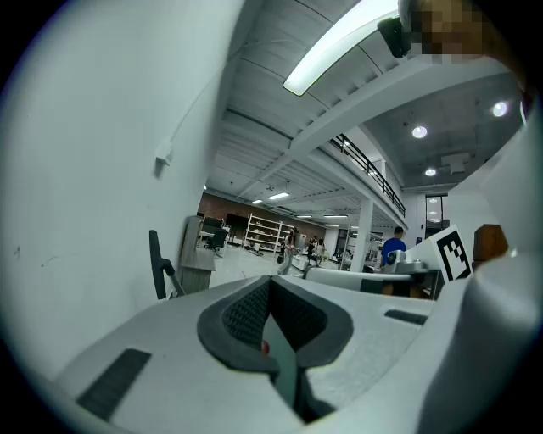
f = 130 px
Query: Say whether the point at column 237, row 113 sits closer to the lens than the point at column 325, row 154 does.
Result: yes
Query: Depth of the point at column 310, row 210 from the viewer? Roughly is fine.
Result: About 5.1 m from the camera.
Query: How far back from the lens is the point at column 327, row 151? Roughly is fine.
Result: 1.9 m, roughly.
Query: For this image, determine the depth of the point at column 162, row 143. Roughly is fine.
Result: Around 0.4 m.
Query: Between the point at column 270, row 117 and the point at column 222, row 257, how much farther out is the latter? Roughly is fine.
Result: The point at column 222, row 257 is 2.3 m farther back.
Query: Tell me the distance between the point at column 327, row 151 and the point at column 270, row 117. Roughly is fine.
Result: Looks like 1.1 m.
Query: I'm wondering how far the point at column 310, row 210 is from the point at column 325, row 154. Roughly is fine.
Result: Roughly 3.3 m.
